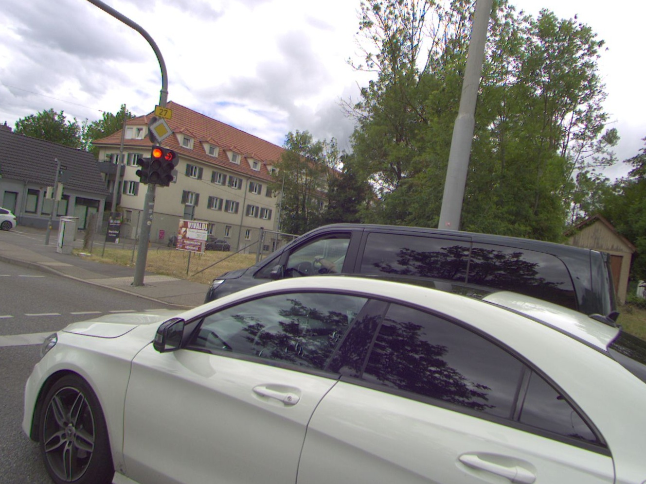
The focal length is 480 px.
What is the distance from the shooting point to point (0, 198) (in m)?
37.3

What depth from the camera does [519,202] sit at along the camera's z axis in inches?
489

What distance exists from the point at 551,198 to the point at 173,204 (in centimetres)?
4468

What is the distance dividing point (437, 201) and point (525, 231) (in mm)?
2157

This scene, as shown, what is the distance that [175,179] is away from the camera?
39.2 feet

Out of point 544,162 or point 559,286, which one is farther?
point 544,162

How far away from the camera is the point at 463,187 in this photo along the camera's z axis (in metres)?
9.54

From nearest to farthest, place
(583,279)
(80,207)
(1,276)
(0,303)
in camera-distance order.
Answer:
(583,279)
(0,303)
(1,276)
(80,207)

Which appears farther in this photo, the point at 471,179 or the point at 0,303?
the point at 471,179

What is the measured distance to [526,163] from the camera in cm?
1351

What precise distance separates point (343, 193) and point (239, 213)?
60.3 feet

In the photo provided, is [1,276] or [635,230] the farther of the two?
[635,230]

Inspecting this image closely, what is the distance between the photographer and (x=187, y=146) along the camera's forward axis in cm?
5280

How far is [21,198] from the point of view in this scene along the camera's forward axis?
38.6 metres

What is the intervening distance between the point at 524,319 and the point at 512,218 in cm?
993

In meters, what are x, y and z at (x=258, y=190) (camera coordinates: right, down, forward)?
(-8.43, -6.38, 62.75)

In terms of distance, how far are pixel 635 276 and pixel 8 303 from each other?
92.0 feet

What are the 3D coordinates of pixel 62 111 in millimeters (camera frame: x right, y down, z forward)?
(-26674, -12879, 49994)

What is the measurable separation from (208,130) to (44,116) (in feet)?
55.8

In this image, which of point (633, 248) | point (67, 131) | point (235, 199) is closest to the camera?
point (633, 248)

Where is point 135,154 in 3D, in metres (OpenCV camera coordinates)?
(-19.42, -8.77, 50.41)

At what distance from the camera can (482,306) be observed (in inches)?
75.2

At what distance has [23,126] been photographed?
49.5m
